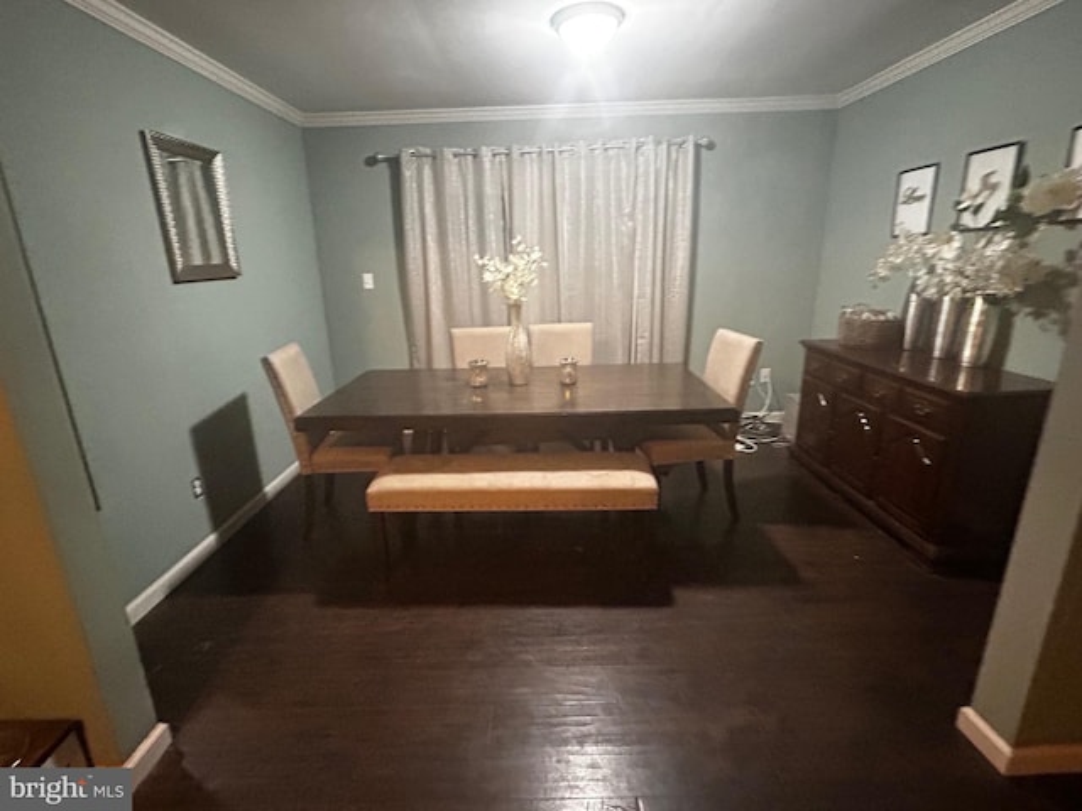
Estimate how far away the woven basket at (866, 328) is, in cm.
280.3
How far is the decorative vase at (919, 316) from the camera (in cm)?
268.9
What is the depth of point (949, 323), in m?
2.451
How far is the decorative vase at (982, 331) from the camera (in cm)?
229.9
